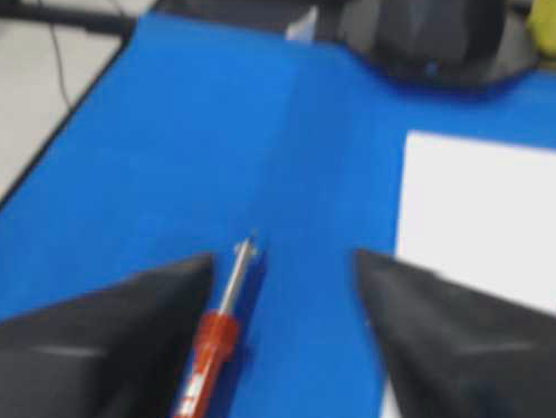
Query: By how much does the camera's distance to the surface at (351, 148) exceed its distance to the surface at (258, 354) (m)?
Result: roughly 0.160 m
Query: By how much does the camera's distance to the surface at (137, 192) exceed its distance to the soldering iron @ (208, 366) (m)?
Result: roughly 0.155 m
Query: By how much does the camera's distance to the surface at (161, 47) exceed its distance to the surface at (291, 234) (m)?
Result: roughly 0.202 m
Query: What's farther from the viewpoint: the surface at (334, 50) or the surface at (288, 319)?
Result: the surface at (334, 50)
Query: The soldering iron @ (208, 366) from the surface at (334, 50), distance (m)?
Result: roughly 0.420 m
